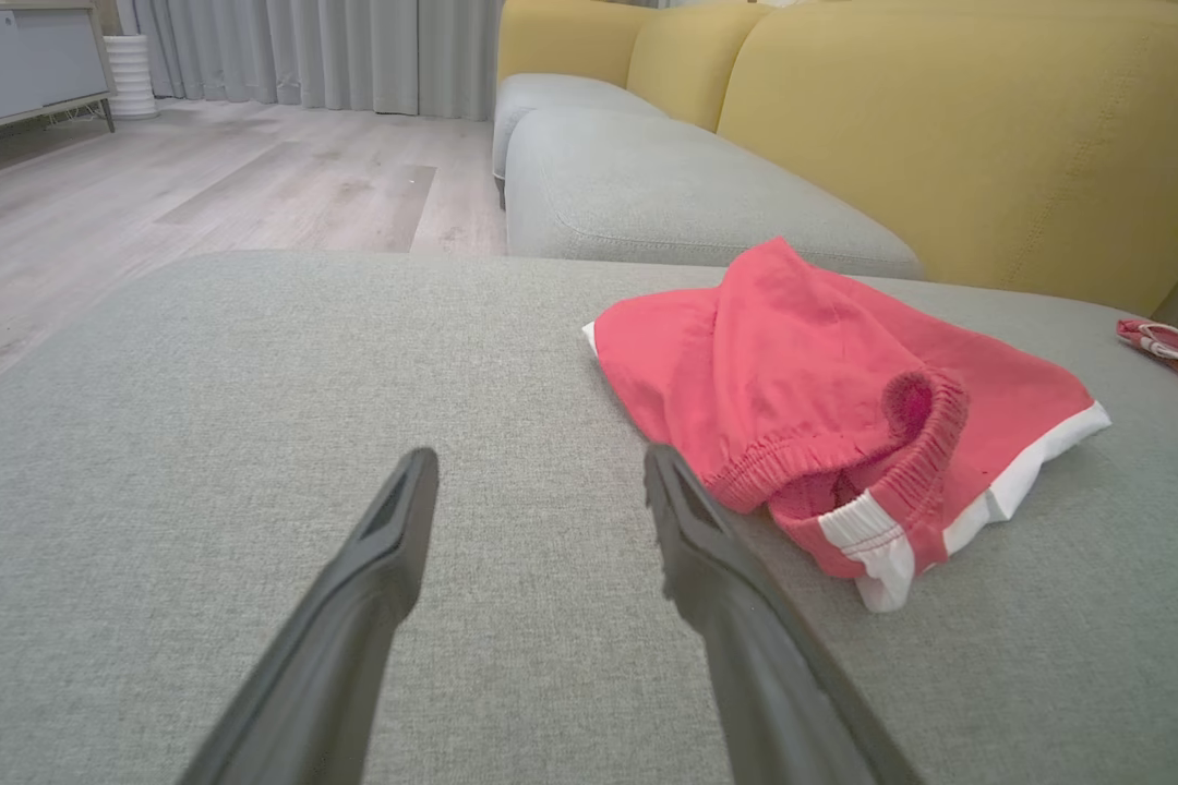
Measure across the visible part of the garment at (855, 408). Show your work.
True size ~ 19.9 cm
Edge pixels: (688, 290), (1008, 517)
Apparent size = sqrt((1008 - 688)**2 + (517 - 290)**2) = 392 px
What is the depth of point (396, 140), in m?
2.697
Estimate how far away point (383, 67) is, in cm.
326.6
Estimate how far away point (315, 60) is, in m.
3.215
